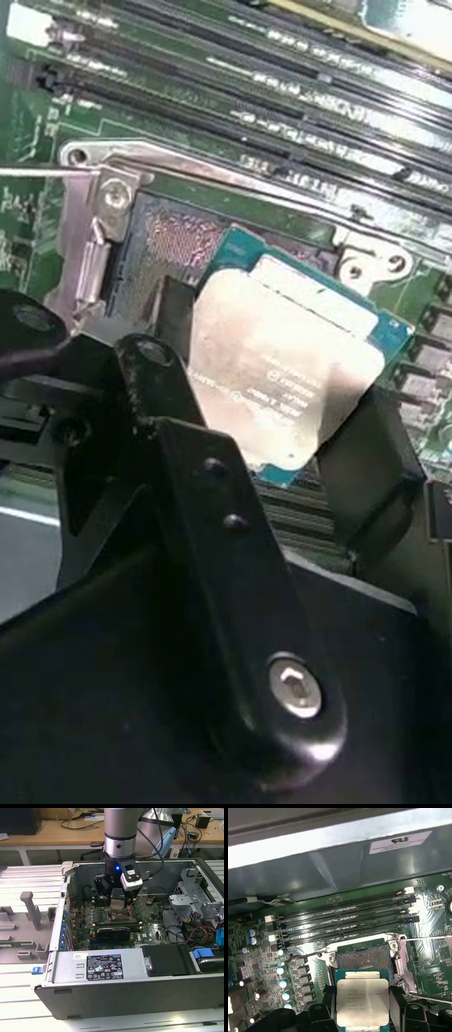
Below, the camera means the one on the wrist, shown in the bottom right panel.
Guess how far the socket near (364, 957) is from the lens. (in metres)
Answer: 0.203 m.
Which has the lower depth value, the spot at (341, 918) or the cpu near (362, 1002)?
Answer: The cpu near (362, 1002).
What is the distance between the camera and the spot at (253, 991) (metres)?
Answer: 0.215 m.
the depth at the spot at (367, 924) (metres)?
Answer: 0.204 m.
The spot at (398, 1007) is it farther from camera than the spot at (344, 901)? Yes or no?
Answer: No.
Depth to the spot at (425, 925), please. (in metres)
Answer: 0.201 m.
